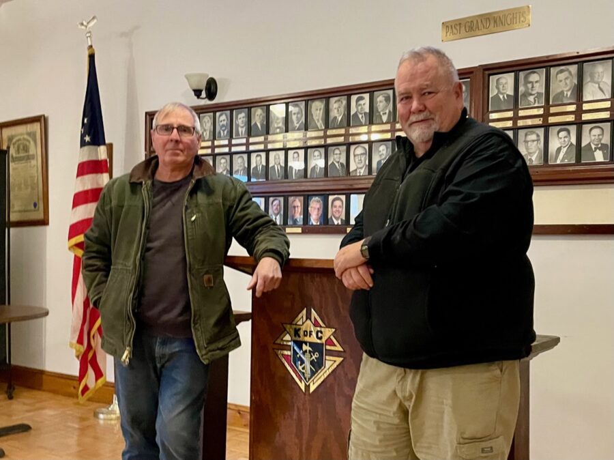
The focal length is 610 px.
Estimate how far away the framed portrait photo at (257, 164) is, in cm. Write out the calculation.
Edges: (258, 152), (258, 181)
Physical size ~ 16.6 cm
Size in pixels = 181 - 152 = 29 px
Distance = focal length * physical size / size in pixels = 610 * 16.6 / 29 = 349.2 cm
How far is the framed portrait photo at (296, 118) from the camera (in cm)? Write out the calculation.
Edges: (296, 101), (296, 131)
Physical size ~ 16.1 cm
Size in pixels = 131 - 101 = 30 px
Distance = focal length * physical size / size in pixels = 610 * 16.1 / 30 = 327.4 cm
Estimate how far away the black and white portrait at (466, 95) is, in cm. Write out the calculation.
Edges: (464, 79), (468, 113)
Physical size ~ 16.1 cm
Size in pixels = sqrt((468 - 464)**2 + (113 - 79)**2) = 34 px
Distance = focal length * physical size / size in pixels = 610 * 16.1 / 34 = 288.9 cm
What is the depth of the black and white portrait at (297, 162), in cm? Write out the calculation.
Edges: (296, 149), (296, 179)
Physical size ~ 16.6 cm
Size in pixels = 179 - 149 = 30 px
Distance = focal length * physical size / size in pixels = 610 * 16.6 / 30 = 337.5 cm
